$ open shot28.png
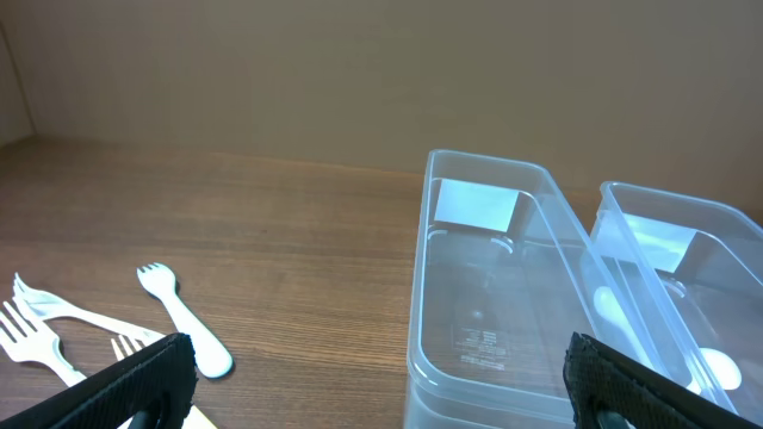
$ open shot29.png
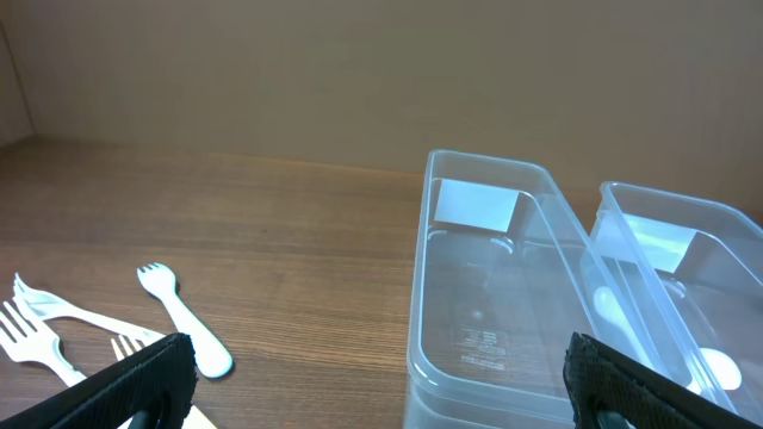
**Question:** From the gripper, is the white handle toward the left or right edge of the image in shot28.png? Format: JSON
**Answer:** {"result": "left"}

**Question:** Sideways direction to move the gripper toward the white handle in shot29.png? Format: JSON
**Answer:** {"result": "left"}

